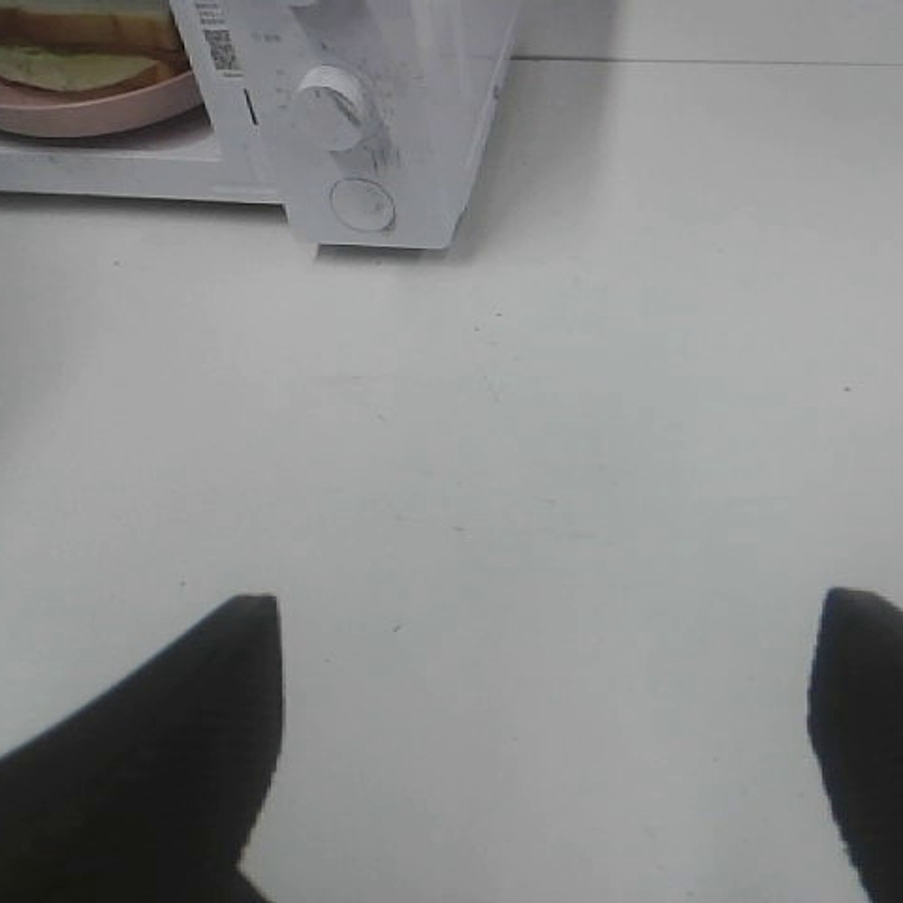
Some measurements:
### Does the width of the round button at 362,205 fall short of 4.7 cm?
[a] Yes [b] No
[a]

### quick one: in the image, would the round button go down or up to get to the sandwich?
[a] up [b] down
[a]

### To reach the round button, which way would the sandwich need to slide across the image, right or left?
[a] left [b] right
[b]

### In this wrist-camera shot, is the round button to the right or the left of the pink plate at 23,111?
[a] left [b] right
[b]

